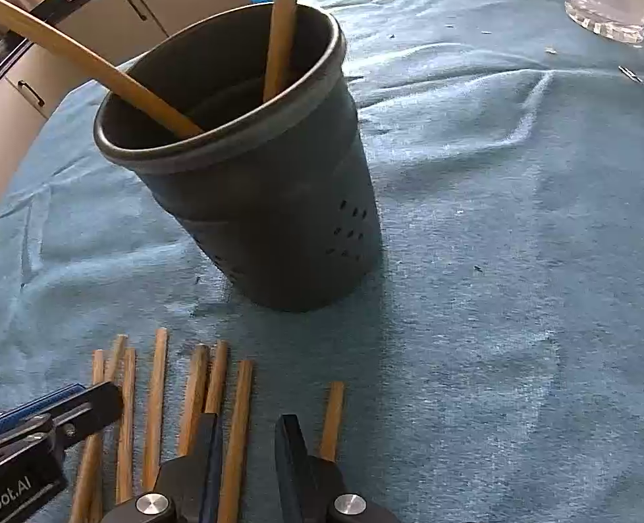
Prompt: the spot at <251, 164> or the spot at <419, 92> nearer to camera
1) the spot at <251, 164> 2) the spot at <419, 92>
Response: 1

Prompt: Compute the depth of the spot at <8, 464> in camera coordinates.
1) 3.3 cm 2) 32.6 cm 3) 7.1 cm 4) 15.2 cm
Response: 3

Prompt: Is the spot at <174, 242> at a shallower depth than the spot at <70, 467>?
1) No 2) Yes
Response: 1

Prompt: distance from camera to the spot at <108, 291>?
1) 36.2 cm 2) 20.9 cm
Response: 2

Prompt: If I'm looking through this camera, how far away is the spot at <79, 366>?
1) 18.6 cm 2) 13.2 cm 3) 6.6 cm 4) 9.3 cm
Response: 1

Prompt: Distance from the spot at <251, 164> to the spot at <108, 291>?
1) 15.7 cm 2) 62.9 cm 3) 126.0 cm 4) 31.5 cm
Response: 1

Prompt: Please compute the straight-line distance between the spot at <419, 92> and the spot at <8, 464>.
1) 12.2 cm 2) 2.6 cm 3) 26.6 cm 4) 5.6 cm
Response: 3

